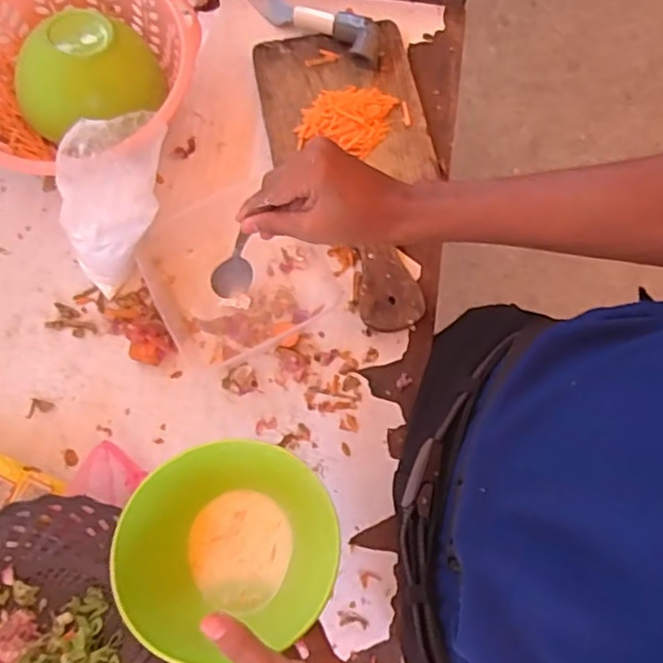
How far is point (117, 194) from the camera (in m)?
0.545
